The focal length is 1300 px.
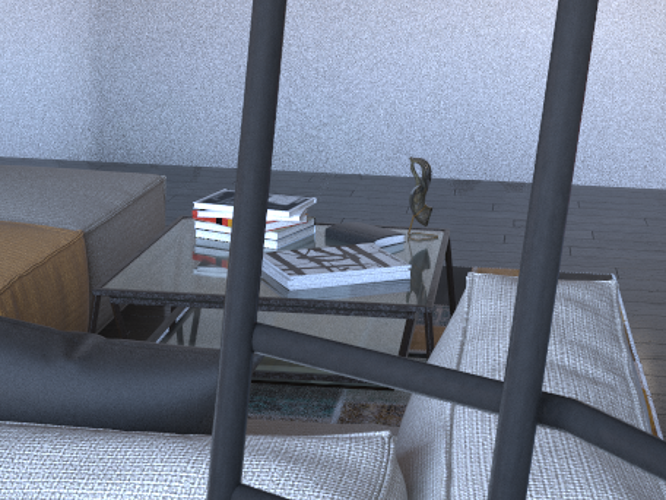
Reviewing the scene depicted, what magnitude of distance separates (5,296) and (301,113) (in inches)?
137

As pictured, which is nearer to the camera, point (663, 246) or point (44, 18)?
point (663, 246)

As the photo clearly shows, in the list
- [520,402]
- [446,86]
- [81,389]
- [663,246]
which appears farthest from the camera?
[446,86]

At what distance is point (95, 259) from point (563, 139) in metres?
3.56

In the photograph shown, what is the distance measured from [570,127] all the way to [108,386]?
51.8 inches

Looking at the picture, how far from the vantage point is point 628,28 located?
6.15 m

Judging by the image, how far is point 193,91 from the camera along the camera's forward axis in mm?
6536

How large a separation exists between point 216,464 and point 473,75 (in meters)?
5.96

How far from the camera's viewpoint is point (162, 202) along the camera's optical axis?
4546mm

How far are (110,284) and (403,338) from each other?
68cm

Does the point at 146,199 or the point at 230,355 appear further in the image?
the point at 146,199

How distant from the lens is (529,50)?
6.25m

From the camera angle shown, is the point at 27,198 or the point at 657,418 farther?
the point at 27,198

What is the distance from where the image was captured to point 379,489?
1.41m

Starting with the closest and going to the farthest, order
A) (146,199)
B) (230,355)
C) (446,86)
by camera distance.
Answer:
(230,355)
(146,199)
(446,86)

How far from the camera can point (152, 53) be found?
652cm

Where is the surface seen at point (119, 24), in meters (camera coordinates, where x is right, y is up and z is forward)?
(-1.06, 1.12, 6.51)

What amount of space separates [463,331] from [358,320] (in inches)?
59.2

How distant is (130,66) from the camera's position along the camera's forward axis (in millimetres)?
6551

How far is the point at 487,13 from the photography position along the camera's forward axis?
6233mm

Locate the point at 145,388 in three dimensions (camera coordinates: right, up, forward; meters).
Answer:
(-0.23, -0.17, 1.63)

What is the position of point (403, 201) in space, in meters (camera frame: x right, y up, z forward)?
(0.32, 0.22, 5.91)

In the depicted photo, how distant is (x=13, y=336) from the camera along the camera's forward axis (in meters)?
1.65
